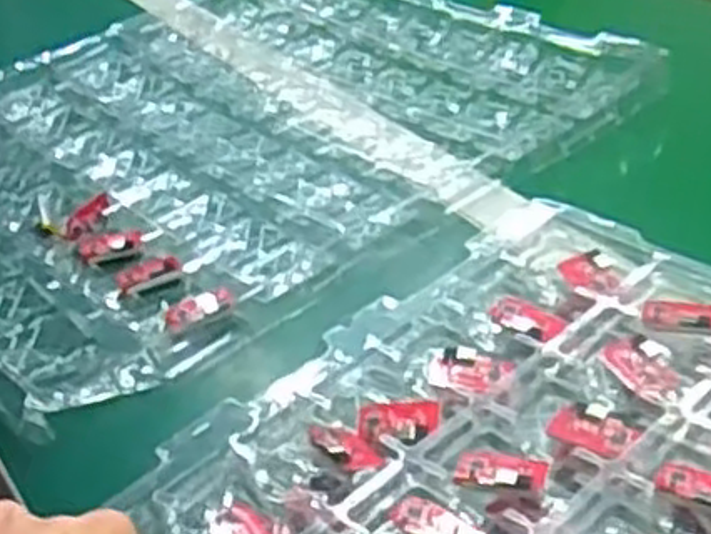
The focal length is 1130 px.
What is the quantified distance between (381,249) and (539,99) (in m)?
0.20

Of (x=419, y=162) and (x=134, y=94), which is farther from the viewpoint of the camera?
(x=134, y=94)

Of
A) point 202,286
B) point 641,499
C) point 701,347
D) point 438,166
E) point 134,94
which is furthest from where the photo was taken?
point 134,94

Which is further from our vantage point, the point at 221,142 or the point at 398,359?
the point at 221,142

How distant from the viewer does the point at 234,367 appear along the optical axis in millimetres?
570

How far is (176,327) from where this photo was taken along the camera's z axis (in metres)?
0.58

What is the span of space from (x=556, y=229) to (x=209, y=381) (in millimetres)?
201

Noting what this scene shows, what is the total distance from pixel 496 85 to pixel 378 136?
103 mm

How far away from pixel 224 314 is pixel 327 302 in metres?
0.06

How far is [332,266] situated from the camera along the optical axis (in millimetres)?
624

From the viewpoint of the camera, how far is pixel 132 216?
682mm

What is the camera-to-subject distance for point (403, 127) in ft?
2.47

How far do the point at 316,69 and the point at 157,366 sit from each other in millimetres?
344

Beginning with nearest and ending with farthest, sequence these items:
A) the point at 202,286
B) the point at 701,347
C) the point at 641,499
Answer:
the point at 641,499, the point at 701,347, the point at 202,286

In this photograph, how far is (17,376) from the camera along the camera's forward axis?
21.72 inches

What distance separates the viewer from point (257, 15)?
3.001 feet

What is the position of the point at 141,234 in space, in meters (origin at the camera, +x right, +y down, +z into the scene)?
(-0.128, -0.020, 0.667)

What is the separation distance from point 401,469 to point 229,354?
0.14 m

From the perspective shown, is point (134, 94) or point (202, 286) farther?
point (134, 94)

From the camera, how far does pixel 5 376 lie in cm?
55.3

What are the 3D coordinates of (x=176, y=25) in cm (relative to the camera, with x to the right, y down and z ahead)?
(-14.4, -19.3, 90.5)

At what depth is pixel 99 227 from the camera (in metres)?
0.67

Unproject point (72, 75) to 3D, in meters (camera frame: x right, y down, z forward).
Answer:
(-0.212, -0.144, 0.842)
